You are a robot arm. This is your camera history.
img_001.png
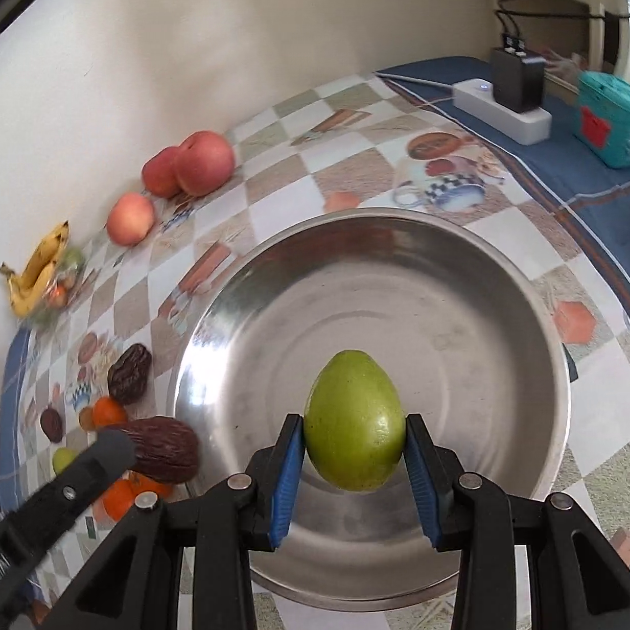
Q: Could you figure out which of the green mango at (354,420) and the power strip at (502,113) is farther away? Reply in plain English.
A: The power strip lies farther out.
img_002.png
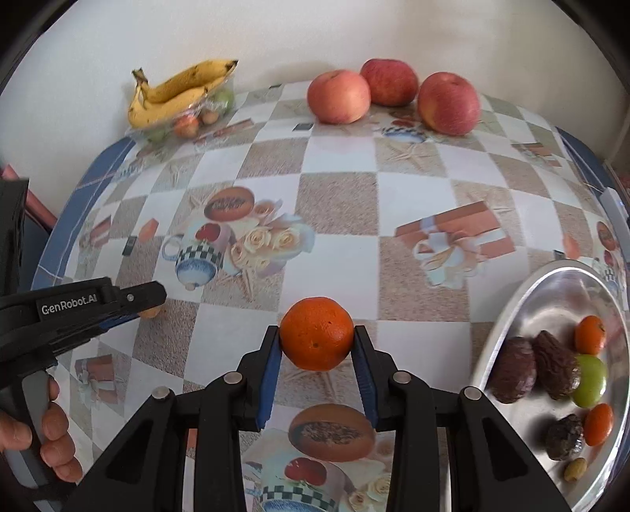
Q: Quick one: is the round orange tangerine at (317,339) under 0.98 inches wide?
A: No.
